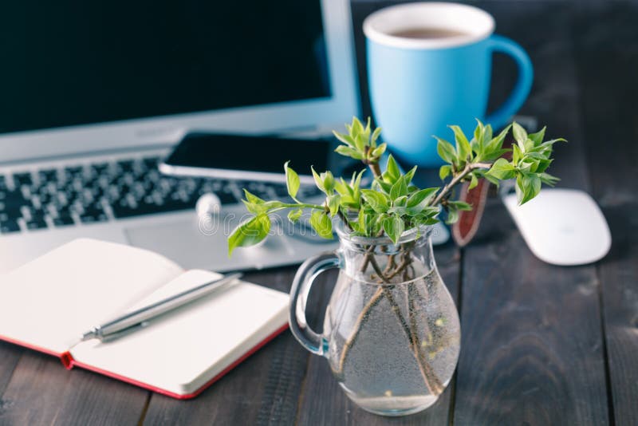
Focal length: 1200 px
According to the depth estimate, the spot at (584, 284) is 73.4 cm from the camera.
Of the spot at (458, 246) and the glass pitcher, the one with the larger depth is the spot at (458, 246).
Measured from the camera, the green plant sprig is 56.8 cm away.
